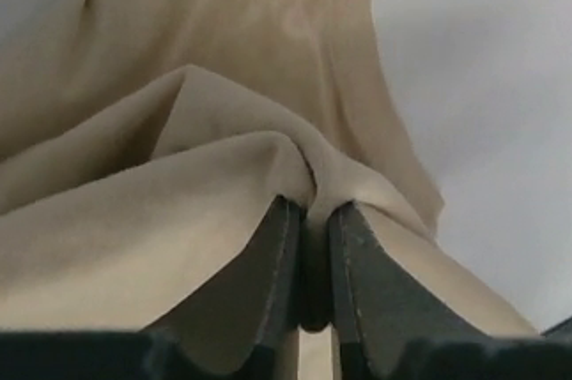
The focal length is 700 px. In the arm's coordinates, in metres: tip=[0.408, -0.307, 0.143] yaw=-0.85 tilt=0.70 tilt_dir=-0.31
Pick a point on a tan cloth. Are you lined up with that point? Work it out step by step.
Tan cloth: at (77, 188)
Where the gripper would land if it went straight down: (103, 41)
Gap right in the image ≈ -0.021 m
Gap up in the image ≈ -0.043 m
Image right, in the arm's axes = (cos(yaw), sin(yaw)) = (cos(-0.85), sin(-0.85)) = (0.660, -0.751)
Image up, in the arm's axes = (-sin(yaw), cos(yaw)) = (0.751, 0.660)
Move = gap right × image right + gap up × image up = -0.021 × (0.660, -0.751) + (-0.043) × (0.751, 0.660) = (-0.046, -0.013) m
Target = tip + move = (0.408, -0.307) + (-0.046, -0.013) = (0.362, -0.320) m
Length of the move = √((-0.046)² + (-0.013)²) = 0.048 m
Lined up (within 0.02 m)? 0.048 ≥ 0.02, so no
